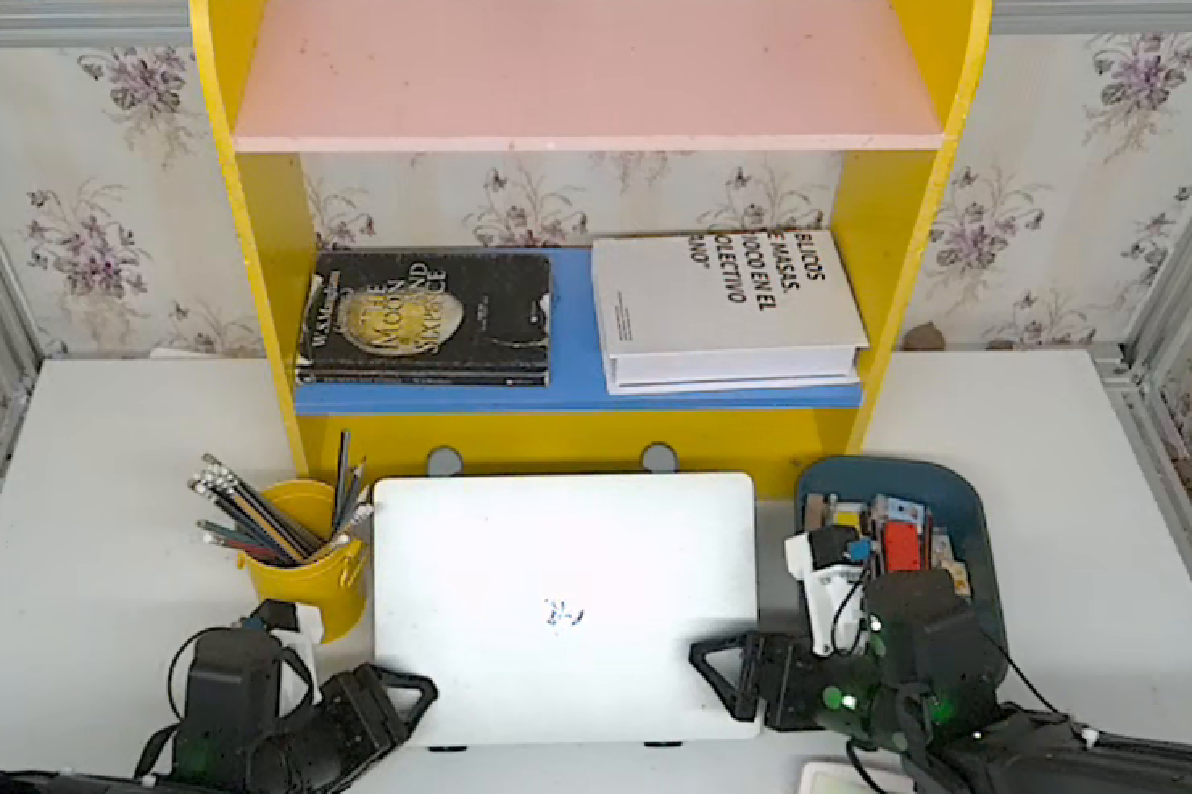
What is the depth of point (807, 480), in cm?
104.9
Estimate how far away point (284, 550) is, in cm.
96.5
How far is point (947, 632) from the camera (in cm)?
71.3
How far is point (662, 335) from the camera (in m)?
0.989
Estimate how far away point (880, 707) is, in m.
0.777
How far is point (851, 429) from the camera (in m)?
1.045
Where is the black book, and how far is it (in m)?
(484, 319), 1.036 m
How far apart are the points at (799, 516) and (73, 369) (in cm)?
76.5
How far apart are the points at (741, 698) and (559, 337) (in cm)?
38.0
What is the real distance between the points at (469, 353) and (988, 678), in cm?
49.7
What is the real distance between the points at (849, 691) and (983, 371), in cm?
57.8
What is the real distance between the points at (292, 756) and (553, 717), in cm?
23.2
